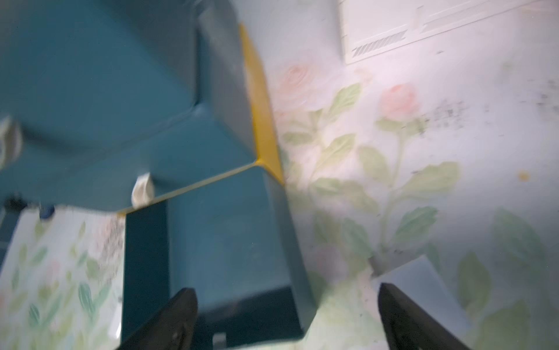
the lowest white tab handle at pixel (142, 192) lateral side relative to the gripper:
left
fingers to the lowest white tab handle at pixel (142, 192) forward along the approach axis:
3.1 inches
